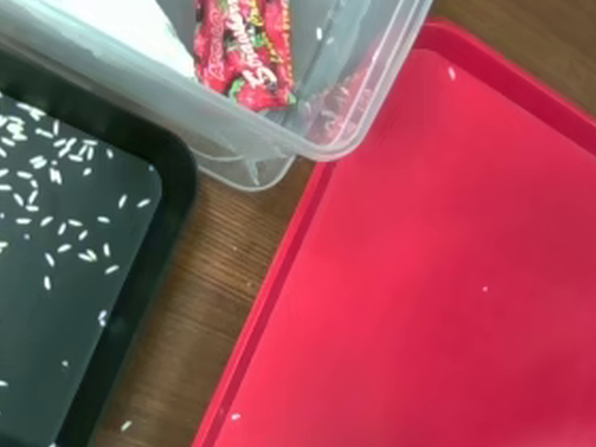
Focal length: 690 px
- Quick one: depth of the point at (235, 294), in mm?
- 369 mm
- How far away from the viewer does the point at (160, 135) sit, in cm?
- 33.0 cm
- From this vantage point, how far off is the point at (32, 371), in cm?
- 32.9 cm
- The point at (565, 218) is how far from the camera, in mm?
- 445 mm
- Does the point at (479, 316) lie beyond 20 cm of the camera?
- Yes
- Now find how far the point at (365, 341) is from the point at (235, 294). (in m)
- 0.080 m
